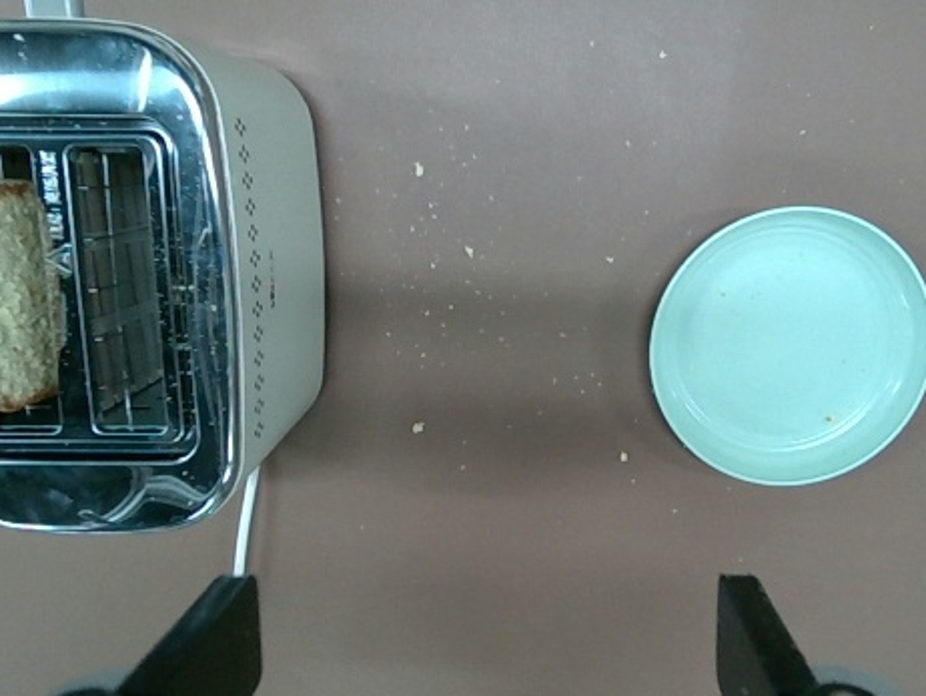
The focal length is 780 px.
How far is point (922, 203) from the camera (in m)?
0.536
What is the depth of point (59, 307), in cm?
36.4
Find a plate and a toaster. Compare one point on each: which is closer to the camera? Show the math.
Plate: at (794, 339), depth ≈ 54.9 cm
Toaster: at (169, 159), depth ≈ 35.1 cm
Depths: 35.1 < 54.9
Closer: toaster
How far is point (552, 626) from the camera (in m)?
0.596
